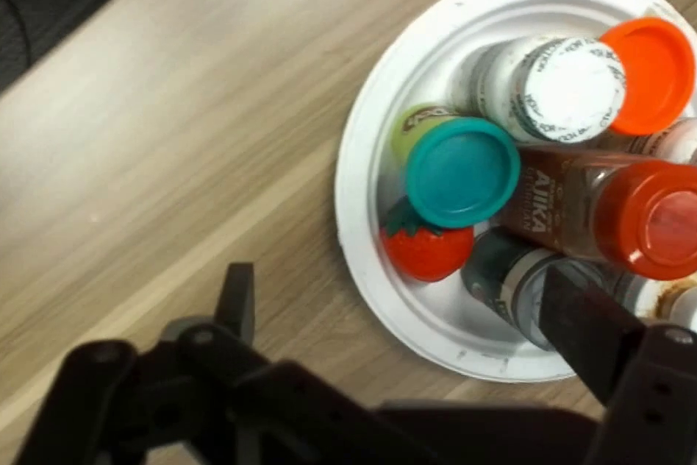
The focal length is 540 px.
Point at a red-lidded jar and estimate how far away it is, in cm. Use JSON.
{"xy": [624, 209], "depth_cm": 19.6}
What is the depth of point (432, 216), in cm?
23.9
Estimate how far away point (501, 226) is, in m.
0.287
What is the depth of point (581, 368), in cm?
13.8
